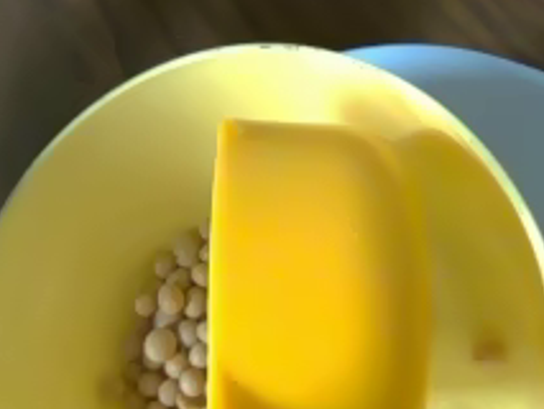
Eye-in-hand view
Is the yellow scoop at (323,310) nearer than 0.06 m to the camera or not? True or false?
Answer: false
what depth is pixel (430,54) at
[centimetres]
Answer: 18.9 cm
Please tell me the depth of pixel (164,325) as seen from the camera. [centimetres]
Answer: 18.2 cm
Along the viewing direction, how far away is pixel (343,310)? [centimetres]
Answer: 11.6 cm
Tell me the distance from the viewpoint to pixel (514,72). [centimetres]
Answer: 18.0 cm
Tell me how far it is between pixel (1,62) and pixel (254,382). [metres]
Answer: 0.226 m
